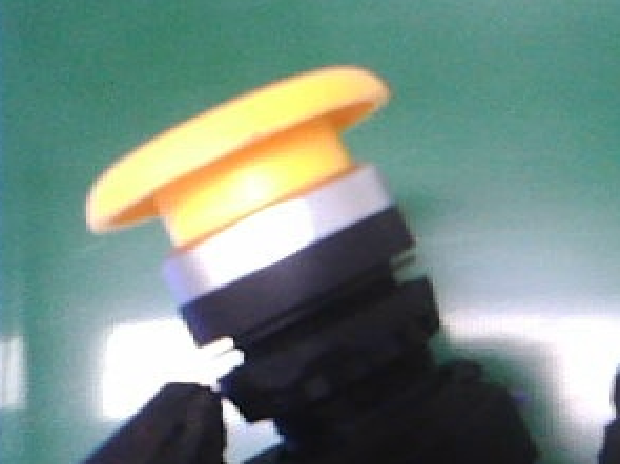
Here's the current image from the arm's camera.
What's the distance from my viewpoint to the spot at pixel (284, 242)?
I'd estimate 11.8 centimetres.
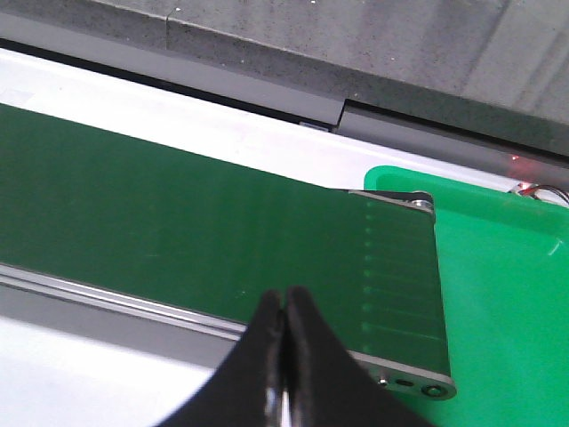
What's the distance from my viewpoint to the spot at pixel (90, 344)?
I'd estimate 31.4 centimetres.
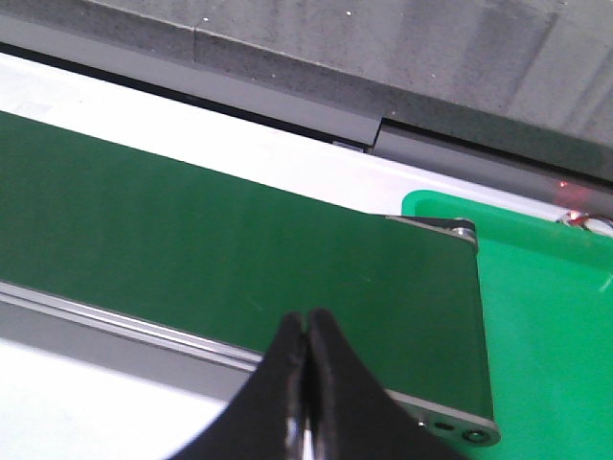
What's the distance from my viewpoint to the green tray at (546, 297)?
I'd estimate 44.8 centimetres.
